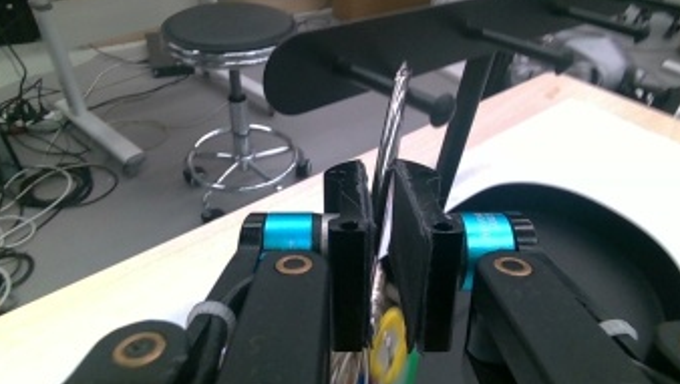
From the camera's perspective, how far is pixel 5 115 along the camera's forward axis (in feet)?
4.811

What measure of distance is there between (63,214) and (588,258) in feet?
4.287

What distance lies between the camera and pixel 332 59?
0.133 meters

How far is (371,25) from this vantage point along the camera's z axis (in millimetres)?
137

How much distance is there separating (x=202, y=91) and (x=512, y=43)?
1802 millimetres

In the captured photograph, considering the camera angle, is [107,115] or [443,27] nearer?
[443,27]

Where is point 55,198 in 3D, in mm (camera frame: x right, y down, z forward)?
(-831, 18, 1260)

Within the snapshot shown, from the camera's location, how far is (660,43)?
2.615 m

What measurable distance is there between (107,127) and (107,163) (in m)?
0.125

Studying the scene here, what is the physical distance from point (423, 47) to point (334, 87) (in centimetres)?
4.1

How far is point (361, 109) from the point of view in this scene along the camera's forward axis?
1.780 m

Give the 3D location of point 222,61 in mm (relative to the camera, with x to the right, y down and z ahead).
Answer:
(-249, -277, 922)

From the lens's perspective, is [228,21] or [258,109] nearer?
[228,21]

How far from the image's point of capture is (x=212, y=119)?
1.635 m

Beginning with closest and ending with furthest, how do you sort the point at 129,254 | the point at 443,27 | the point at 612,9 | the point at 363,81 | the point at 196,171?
the point at 363,81
the point at 443,27
the point at 612,9
the point at 129,254
the point at 196,171

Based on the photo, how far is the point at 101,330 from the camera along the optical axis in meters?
0.264

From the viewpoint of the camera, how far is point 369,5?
2.350 metres

